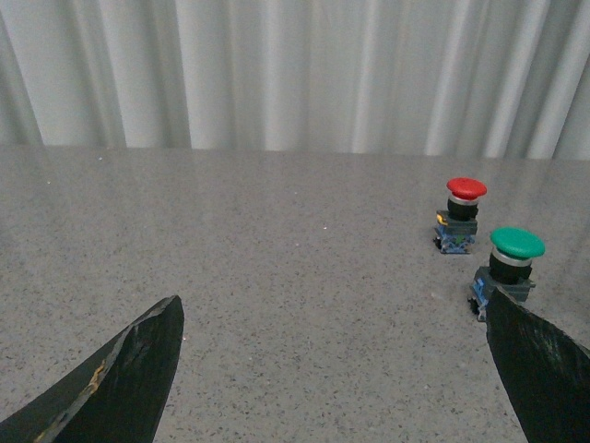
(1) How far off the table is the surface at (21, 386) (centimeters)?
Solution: 0 cm.
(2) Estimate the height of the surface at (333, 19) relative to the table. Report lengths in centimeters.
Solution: 22 cm.
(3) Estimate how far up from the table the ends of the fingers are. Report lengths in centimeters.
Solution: 15 cm.
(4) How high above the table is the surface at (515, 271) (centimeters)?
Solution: 5 cm.
